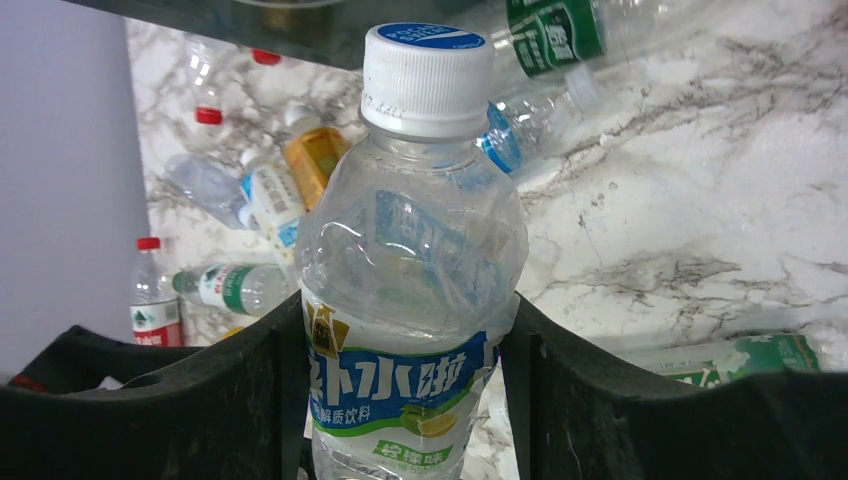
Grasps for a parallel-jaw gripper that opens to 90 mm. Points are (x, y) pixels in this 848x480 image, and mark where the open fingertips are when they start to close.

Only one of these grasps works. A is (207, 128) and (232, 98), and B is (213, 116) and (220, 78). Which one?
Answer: A

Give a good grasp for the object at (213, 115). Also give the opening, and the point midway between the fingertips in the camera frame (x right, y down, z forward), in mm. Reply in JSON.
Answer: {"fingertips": [[216, 135], [225, 99]], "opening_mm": 51, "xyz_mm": [-272, -165, 568]}

